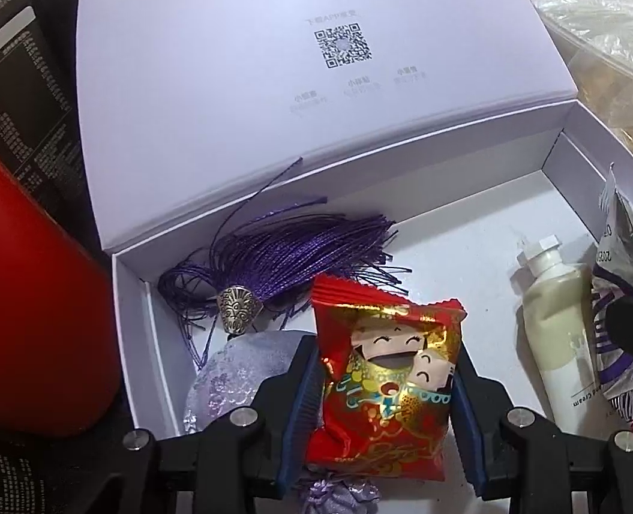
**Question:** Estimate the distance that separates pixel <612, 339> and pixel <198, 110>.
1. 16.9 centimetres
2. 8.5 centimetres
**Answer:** 1.

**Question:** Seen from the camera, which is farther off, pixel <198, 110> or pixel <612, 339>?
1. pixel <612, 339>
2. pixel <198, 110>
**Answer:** 2.

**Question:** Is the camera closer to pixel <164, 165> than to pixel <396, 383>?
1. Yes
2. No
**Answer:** 2.

